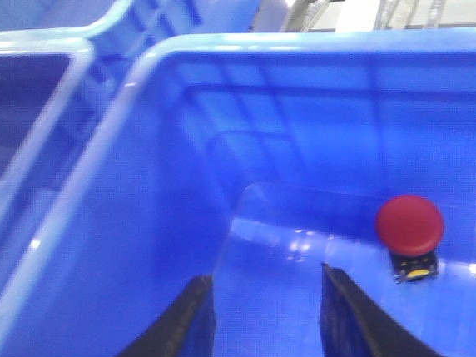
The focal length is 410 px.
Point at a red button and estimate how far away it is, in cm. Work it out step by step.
Pixel: (409, 224)
Edges: (410, 195), (410, 255)
Apparent size = 255 - 195 = 60 px
True size: about 3.7 cm
Depth = focal length * true size / apparent size = 410 * 3.7 / 60 = 25.3 cm
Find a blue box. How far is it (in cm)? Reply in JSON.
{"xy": [243, 160], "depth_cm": 35.0}
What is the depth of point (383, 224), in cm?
24.9
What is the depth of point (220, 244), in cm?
35.8
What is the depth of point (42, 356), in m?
0.21
